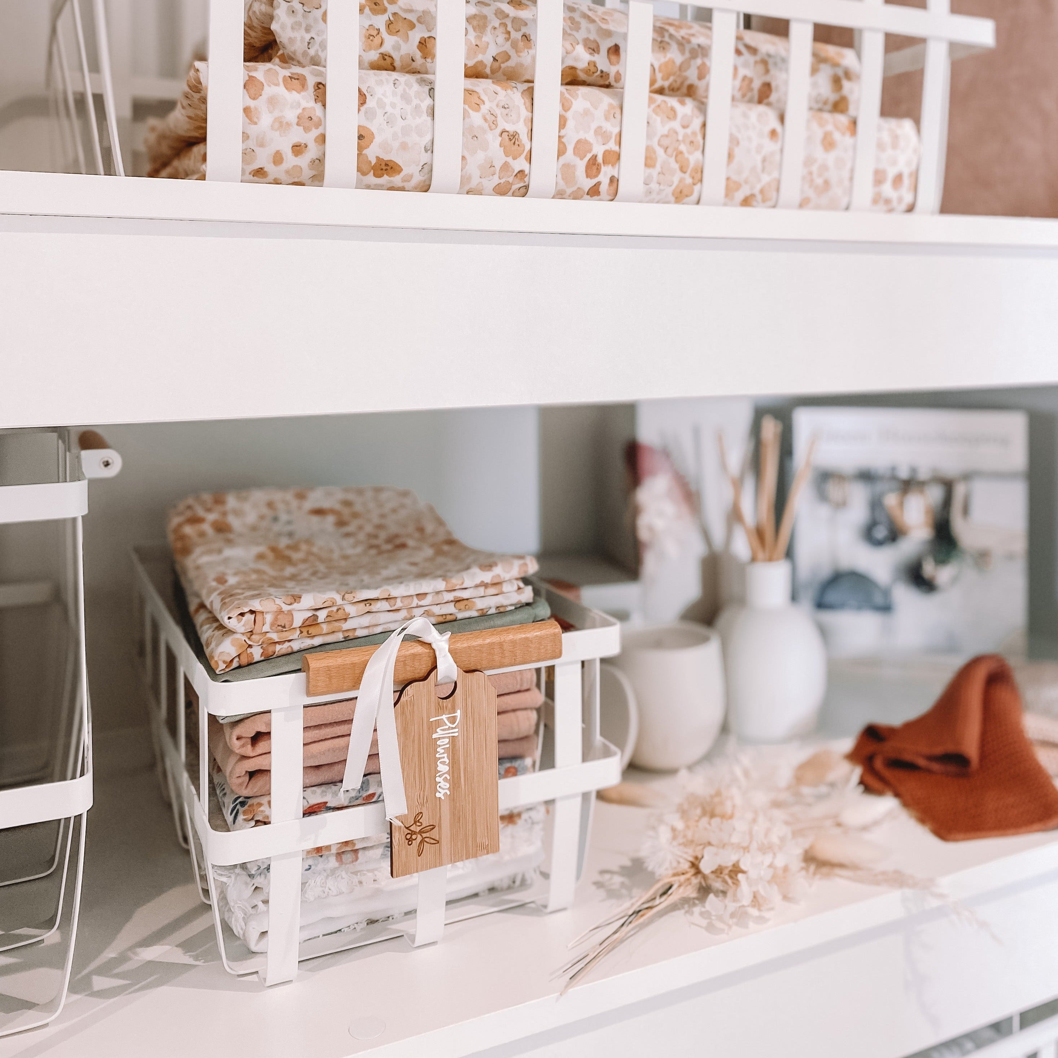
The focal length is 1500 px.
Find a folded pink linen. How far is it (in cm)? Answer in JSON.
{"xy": [336, 727], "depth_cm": 77.5}
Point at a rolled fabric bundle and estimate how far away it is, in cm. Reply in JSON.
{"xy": [508, 141], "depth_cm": 73.5}
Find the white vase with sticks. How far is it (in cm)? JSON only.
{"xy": [770, 616], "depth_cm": 110.6}
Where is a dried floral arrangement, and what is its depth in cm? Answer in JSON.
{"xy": [750, 844], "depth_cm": 82.3}
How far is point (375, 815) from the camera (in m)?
0.764
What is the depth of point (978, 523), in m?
1.201
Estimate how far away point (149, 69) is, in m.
1.067
